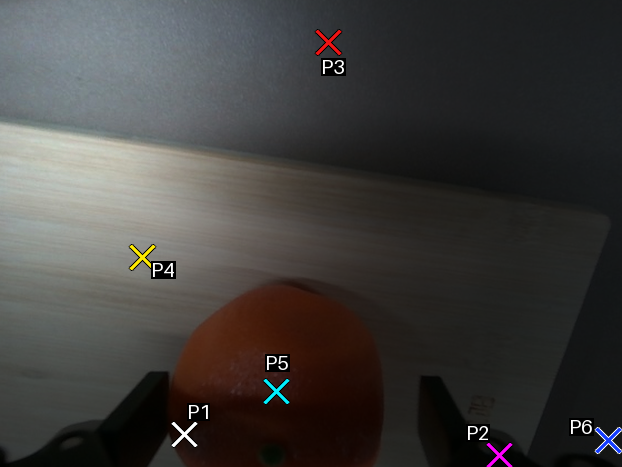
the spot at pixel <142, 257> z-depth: 17cm
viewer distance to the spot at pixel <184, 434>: 13cm
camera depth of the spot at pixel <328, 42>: 16cm
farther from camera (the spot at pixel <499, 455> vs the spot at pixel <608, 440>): The spot at pixel <608, 440>
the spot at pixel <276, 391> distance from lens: 12cm
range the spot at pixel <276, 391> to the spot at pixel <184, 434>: 3cm
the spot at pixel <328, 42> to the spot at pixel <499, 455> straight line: 14cm
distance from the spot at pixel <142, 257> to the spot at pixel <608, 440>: 23cm
